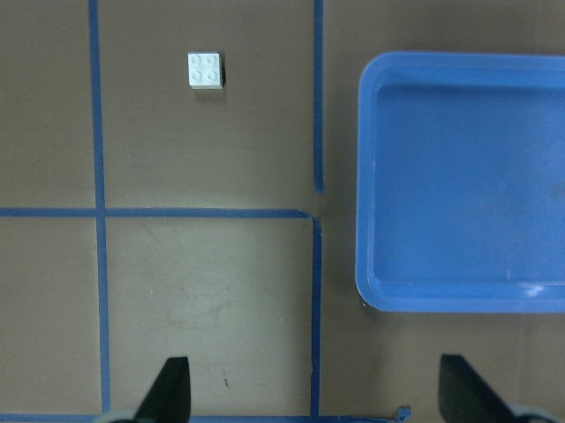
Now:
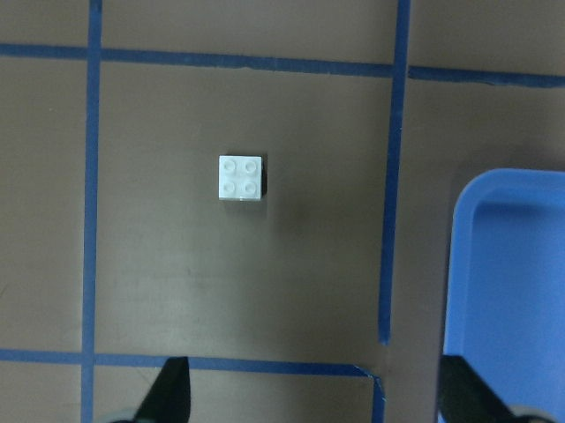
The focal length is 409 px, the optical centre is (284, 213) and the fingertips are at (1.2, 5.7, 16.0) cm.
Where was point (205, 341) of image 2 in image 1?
[187, 195]
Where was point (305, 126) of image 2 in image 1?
[250, 30]
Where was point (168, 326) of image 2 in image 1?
[159, 185]
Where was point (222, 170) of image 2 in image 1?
[190, 64]
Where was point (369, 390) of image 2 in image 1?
[310, 228]
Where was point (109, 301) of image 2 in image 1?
[114, 169]
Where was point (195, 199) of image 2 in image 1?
[173, 88]
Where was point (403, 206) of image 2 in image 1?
[327, 90]
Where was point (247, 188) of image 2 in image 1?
[209, 76]
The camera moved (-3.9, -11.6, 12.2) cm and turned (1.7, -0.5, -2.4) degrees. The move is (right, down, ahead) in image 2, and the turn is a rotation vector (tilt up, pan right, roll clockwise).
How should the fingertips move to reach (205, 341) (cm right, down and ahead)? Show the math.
Match in image 1: (187, 195)
Lens distortion: small
Corrected for the turn = (187, 195) rotated by (-1.7, 0.5, 2.4) degrees = (191, 203)
Disparity in y = 203 - 341 = -138 px
Pixels from centre = 203 - 213 = -10 px
Depth = (focal length * move down - pixels from centre * move ahead) / disparity = (409 * (-11.6) - (-10) * 12.2) / (-138) = (-4744.4 - (-122)) / (-138) = -4622.4 / (-138) = 33.5 cm
Right of the camera = (x - centre x) * depth / focal length = (205 - 284) * 33.5 / 409 = -6.5 cm
Down from the camera = (y - centre y) * depth / focal length = (341 - 213) * 33.5 / 409 = 10.5 cm
From the fingertips = (right, down, depth) - fingertips = (-6.5, 10.5, 33.5) - (1.2, 5.7, 16.0) = (-7.7, 4.8, 17.5) cm
Between the fingers? no
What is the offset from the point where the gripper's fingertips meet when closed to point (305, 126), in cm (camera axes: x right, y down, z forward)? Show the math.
Match in image 1: (250, 30)
Lens distortion: small
Corrected for the turn = (250, 30) rotated by (-1.7, 0.5, 2.4) degrees = (261, 43)
Disparity in y = 43 - 126 = -83 px
Pixels from centre = 43 - 213 = -170 px
Depth = (focal length * move down - pixels from centre * move ahead) / disparity = (409 * (-11.6) - (-170) * 12.2) / (-83) = (-4744.4 - (-2074)) / (-83) = -2670.4 / (-83) = 32.2 cm
Right of the camera = (x - centre x) * depth / focal length = (305 - 284) * 32.2 / 409 = 1.7 cm
Down from the camera = (y - centre y) * depth / focal length = (126 - 213) * 32.2 / 409 = -6.8 cm
From the fingertips = (right, down, depth) - fingertips = (1.7, -6.8, 32.2) - (1.2, 5.7, 16.0) = (0.5, -12.5, 16.2) cm
Between the fingers? no
